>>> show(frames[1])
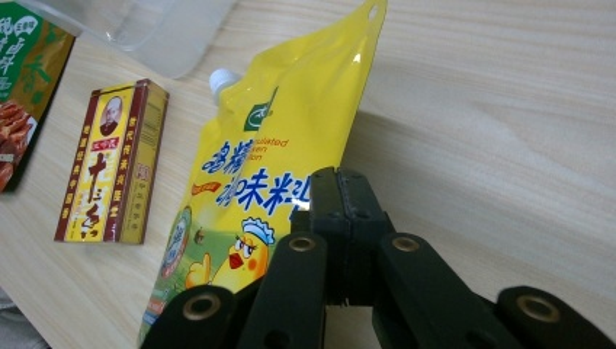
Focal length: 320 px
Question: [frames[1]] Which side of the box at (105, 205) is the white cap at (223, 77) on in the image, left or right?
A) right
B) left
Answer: A

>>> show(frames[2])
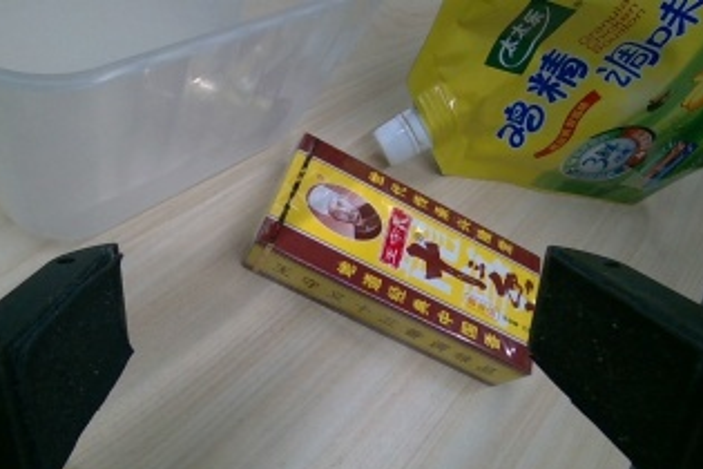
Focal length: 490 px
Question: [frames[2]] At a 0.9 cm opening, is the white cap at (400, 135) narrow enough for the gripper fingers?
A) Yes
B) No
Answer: B

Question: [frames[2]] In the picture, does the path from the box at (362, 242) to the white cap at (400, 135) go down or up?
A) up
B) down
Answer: A

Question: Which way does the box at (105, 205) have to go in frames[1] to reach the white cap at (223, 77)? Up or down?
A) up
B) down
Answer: A

